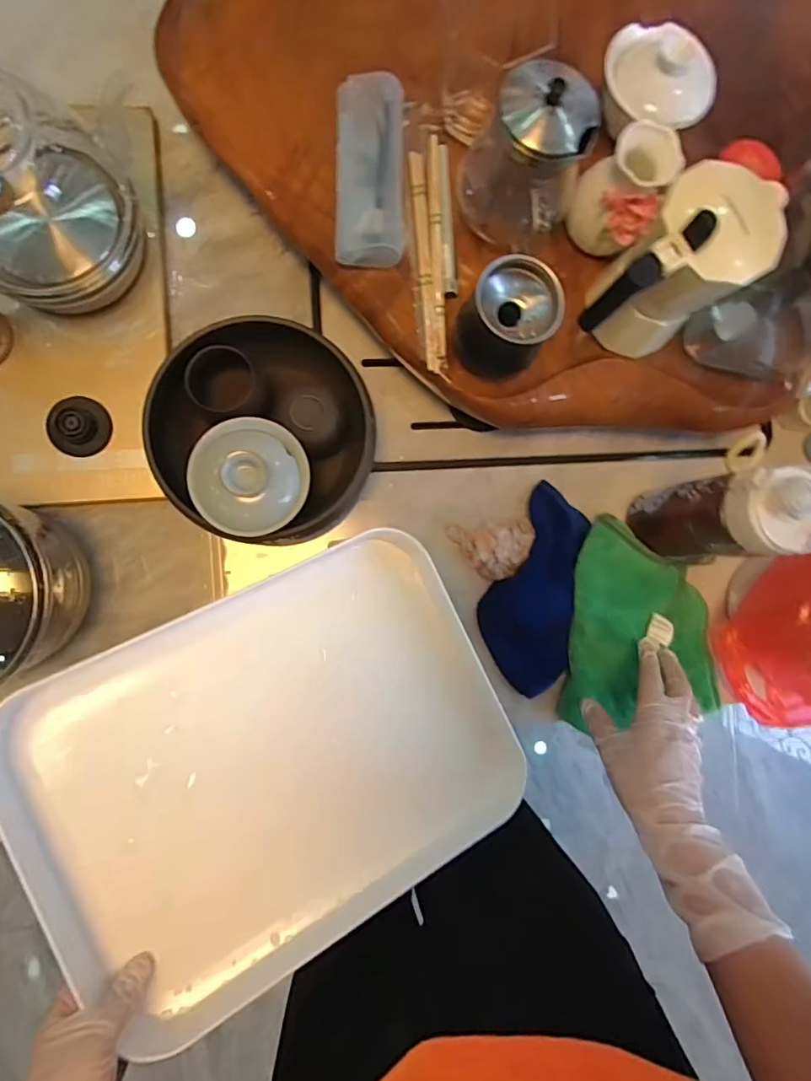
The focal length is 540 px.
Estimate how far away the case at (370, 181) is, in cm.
44.1
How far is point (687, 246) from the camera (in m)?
0.372
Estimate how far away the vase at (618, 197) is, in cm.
43.2
